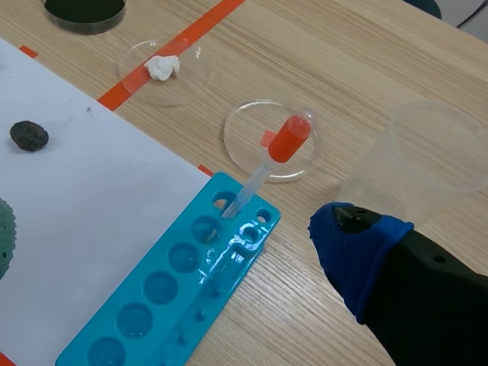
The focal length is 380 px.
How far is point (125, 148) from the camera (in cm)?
32.8
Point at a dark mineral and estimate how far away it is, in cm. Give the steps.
Pixel: (31, 137)
Opposite edges: (18, 146), (39, 125)
Apparent size = √((39 - 18)² + (146 - 125)²) = 30 px
Physical size ≈ 2.4 cm
Depth = focal length × physical size / apparent size = 380 × 2.4 / 30 = 30.4 cm
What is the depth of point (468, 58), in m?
0.44
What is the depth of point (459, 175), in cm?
27.0
